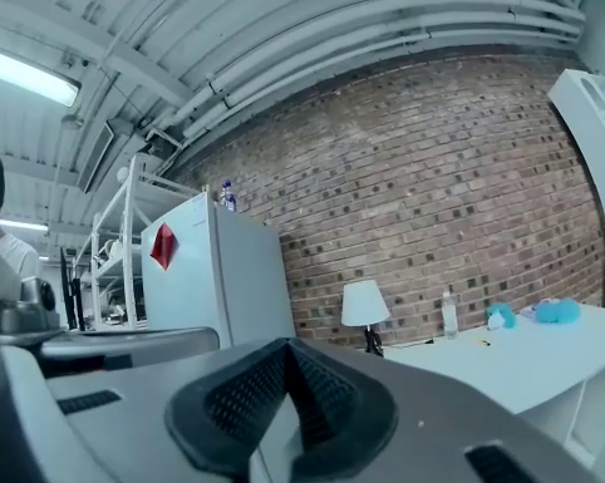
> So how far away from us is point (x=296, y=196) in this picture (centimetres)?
around 116.5 centimetres
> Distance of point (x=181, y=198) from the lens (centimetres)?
around 120.8 centimetres
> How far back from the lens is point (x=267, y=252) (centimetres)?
around 93.9 centimetres
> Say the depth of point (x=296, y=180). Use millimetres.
around 1179 millimetres
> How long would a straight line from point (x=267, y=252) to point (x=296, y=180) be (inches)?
around 20.9 inches
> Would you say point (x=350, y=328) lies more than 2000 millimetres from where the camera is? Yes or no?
no
